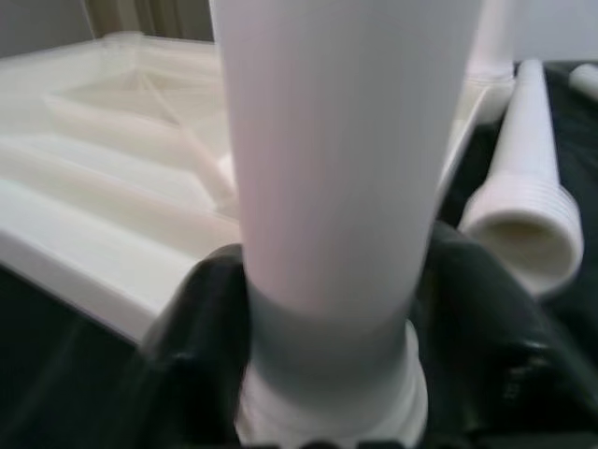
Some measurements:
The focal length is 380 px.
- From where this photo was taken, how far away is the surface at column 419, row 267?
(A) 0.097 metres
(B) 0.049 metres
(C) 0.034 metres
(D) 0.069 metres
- D
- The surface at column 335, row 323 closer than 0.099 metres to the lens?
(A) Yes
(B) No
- A
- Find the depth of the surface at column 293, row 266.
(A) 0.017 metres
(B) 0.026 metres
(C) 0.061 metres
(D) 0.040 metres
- C
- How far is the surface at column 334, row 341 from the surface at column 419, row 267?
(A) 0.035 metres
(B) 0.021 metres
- B
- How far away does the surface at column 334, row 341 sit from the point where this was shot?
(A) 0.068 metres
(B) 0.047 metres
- A
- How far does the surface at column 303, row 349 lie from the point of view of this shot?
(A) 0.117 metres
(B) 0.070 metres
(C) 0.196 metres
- B
